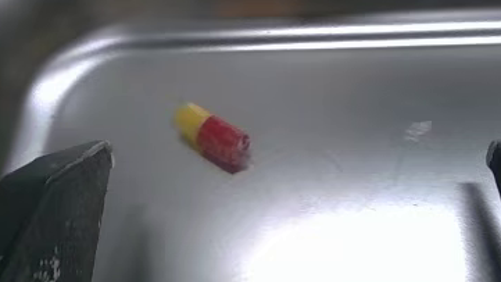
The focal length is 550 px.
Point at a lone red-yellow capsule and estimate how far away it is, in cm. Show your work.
Position in the image: (213, 136)
Opposite edges: (174, 116), (248, 158)
Span in pixels = √((248 - 174)² + (158 - 116)²) = 85 px
Real span ≈ 1.9 cm
Distance from the camera = focal length × real span / span in pixels = 550 × 1.9 / 85 = 12.3 cm
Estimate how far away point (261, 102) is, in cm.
13.1
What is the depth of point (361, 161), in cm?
11.9
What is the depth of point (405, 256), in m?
0.108
